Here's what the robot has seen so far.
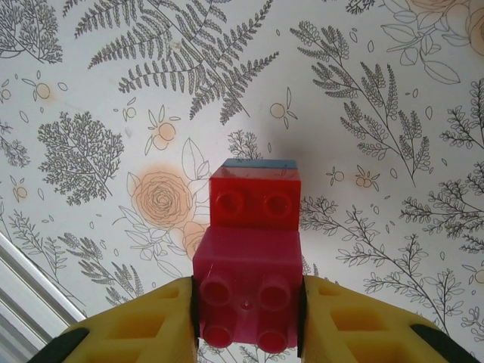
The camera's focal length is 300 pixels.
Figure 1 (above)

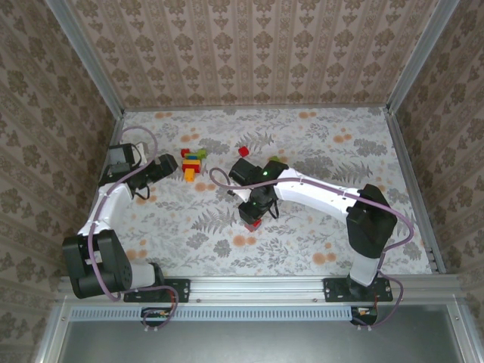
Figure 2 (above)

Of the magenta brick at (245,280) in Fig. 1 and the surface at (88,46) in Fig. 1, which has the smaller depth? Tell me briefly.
Should be the magenta brick at (245,280) in Fig. 1.
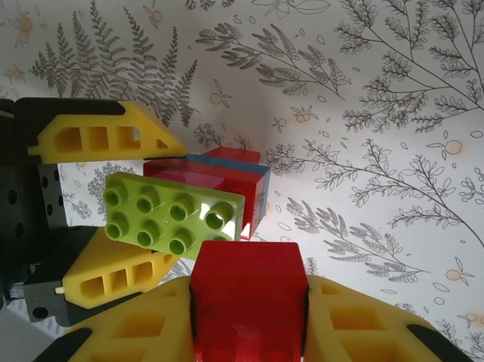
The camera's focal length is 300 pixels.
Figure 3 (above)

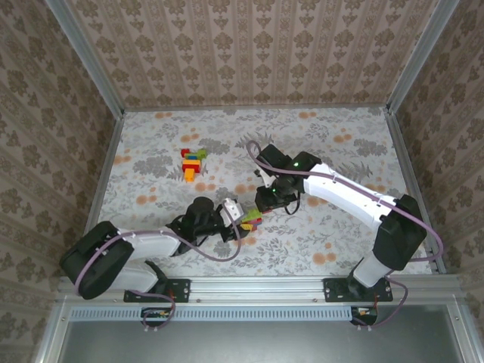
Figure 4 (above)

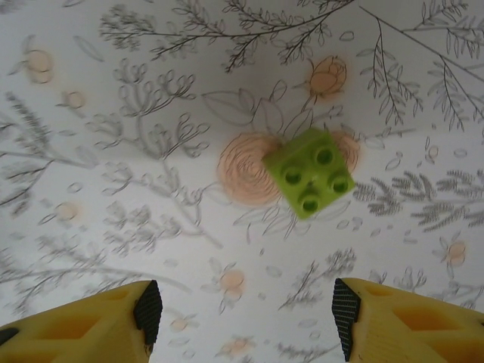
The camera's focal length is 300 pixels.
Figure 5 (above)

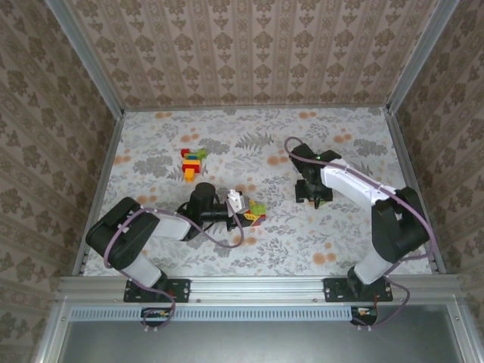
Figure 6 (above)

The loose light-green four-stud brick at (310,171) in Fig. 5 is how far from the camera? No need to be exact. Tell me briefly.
Roughly 132 mm.
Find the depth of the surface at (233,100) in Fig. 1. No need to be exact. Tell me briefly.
About 169 mm.
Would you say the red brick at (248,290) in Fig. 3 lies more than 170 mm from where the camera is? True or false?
false
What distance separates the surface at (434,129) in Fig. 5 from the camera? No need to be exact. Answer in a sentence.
I'd estimate 156 mm.
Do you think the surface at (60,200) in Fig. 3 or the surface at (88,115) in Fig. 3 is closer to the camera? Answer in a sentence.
That's the surface at (88,115) in Fig. 3.
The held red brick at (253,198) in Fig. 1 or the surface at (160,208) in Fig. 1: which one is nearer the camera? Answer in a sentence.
The held red brick at (253,198) in Fig. 1 is closest.
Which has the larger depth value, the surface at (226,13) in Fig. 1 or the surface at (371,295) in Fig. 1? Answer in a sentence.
The surface at (371,295) in Fig. 1 sits farther back.
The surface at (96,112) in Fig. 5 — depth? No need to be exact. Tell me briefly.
About 134 mm from the camera.
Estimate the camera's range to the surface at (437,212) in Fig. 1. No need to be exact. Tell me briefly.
Close to 171 mm.
